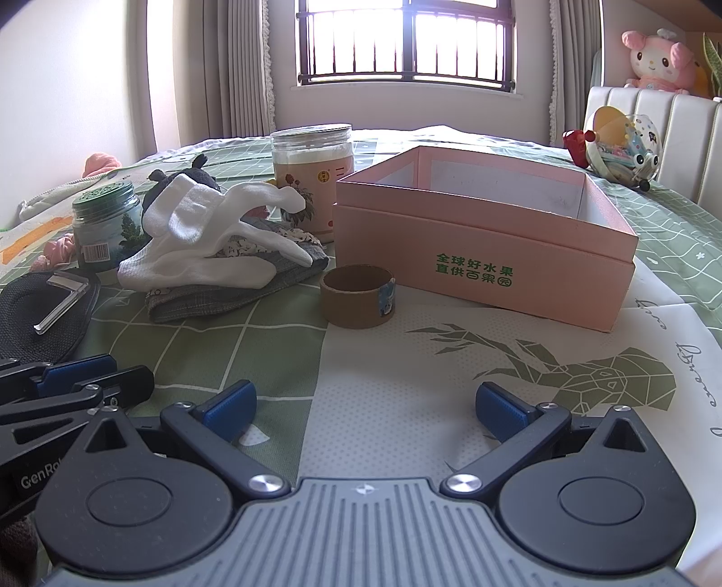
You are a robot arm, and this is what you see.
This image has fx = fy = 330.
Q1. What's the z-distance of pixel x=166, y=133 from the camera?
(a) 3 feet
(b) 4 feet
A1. b

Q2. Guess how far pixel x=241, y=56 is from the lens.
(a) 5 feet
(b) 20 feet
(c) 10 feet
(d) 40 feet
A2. a

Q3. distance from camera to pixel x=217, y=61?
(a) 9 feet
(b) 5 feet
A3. b

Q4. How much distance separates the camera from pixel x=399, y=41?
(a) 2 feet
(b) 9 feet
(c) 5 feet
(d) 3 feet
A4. c

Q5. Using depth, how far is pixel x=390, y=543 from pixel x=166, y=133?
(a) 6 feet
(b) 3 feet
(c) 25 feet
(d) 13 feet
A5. a

